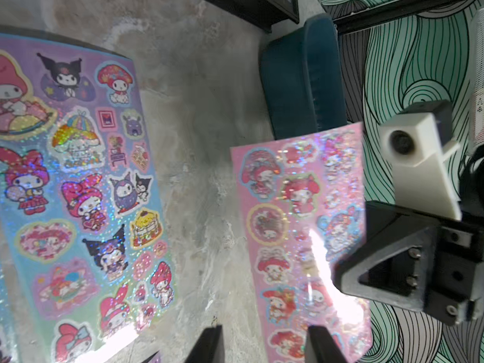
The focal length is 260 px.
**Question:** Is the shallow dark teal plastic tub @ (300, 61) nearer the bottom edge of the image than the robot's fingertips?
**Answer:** no

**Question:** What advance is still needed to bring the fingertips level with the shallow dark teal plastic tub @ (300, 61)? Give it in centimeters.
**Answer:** 25.5 cm

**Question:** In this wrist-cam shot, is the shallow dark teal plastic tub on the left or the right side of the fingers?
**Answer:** right

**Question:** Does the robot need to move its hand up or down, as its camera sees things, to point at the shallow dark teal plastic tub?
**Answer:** up

